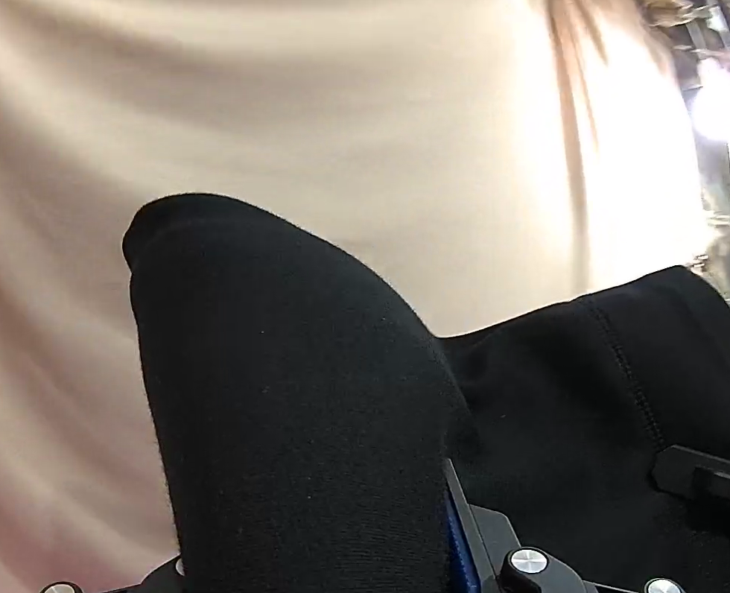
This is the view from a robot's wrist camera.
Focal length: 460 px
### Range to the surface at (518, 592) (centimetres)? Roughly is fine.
7

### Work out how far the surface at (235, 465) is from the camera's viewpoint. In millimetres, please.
79

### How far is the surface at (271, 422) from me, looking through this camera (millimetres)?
86

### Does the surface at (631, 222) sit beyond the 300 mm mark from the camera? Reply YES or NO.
YES

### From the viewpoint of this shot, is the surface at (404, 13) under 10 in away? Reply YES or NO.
NO

